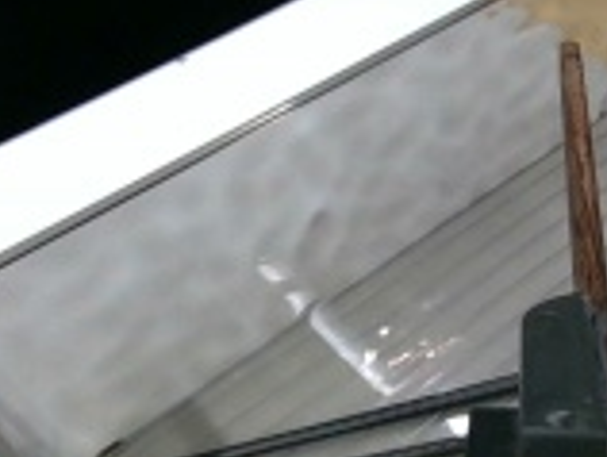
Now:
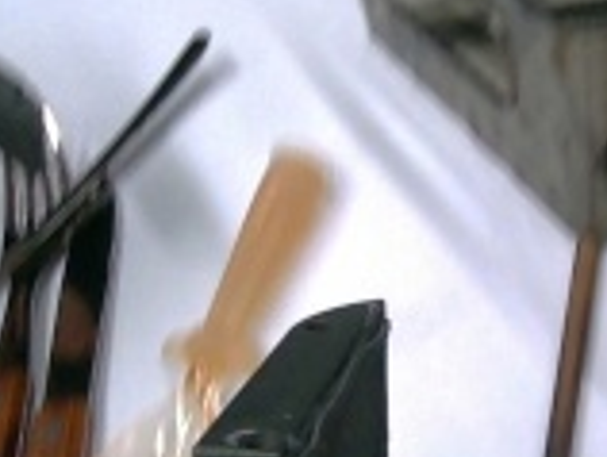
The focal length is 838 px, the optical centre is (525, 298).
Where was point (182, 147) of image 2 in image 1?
out of view
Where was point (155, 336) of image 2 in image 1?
out of view
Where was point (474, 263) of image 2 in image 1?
out of view
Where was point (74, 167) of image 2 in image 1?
out of view
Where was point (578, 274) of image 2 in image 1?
out of view
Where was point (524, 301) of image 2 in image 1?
out of view
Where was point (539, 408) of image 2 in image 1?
out of view
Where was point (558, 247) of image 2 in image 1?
out of view
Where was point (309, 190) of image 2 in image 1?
out of view
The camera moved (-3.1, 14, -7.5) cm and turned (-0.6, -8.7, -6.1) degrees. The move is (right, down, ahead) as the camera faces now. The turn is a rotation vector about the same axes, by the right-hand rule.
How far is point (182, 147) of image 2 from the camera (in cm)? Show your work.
Same point in image 1: out of view, so can't triangulate
Estimated depth: about 29.5 cm
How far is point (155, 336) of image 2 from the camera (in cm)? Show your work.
Same point in image 1: out of view, so can't triangulate
Estimated depth: about 24.3 cm
